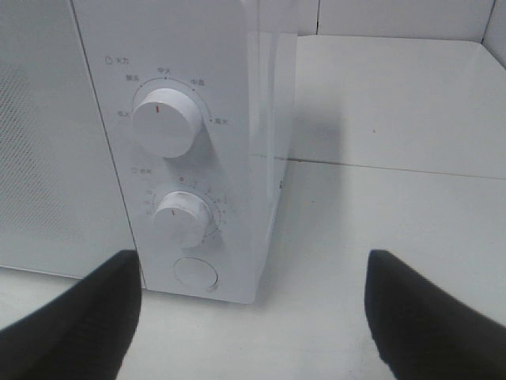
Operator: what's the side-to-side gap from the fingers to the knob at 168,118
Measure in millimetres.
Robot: 44 millimetres left
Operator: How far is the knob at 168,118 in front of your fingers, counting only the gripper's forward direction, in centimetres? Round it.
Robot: approx. 11 centimetres
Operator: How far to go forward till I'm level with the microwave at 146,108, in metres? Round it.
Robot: approx. 0.11 metres
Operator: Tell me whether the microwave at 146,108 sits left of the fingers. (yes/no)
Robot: yes
